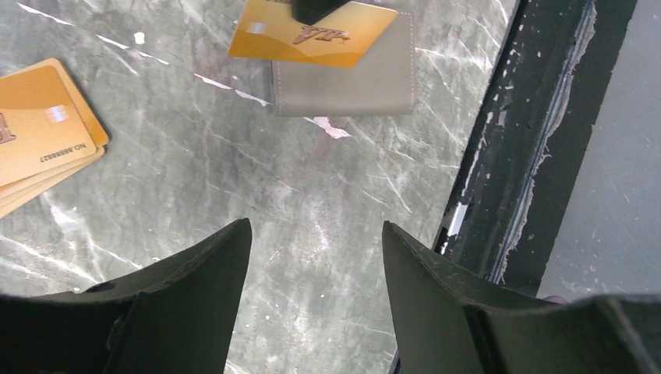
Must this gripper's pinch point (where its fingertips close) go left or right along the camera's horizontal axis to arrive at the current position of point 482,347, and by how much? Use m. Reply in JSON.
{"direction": "right", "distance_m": 0.031}

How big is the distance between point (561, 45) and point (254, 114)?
11.12 inches

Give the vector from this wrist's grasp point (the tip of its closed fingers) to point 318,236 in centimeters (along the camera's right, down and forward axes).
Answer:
(-0.2, 1.9, 10.8)

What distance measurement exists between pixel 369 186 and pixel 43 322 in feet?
0.763

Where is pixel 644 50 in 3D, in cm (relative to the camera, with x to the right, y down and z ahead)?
(31.1, -13.7, 33.0)

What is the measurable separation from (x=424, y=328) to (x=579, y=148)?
1.072 ft

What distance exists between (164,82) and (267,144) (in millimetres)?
77

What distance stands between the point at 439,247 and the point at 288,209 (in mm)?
137

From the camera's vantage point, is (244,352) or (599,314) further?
(244,352)

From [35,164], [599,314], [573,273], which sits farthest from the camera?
[573,273]

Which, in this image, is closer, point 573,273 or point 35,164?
point 35,164

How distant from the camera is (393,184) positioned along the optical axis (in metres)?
0.271

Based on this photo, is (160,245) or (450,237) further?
(450,237)

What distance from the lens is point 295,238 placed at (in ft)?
0.829

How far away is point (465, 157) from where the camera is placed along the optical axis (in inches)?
11.36

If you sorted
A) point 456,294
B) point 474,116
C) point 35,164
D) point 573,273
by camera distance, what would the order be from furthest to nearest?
point 573,273 → point 474,116 → point 35,164 → point 456,294

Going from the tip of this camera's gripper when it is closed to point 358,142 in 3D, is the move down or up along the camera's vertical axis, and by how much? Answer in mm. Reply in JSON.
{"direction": "up", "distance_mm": 53}

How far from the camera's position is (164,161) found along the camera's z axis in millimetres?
221

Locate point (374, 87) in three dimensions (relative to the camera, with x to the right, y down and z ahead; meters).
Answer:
(0.032, -0.073, 0.242)

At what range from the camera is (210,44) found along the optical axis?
221 millimetres

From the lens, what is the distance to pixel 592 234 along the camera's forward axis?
338 millimetres

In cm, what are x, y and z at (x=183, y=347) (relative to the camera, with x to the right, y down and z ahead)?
(-3.6, 3.9, 8.2)

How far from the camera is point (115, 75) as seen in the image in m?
0.208

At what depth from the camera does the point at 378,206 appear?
0.884 feet

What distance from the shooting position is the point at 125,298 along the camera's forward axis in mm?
62

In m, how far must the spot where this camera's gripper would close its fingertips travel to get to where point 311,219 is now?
0.106
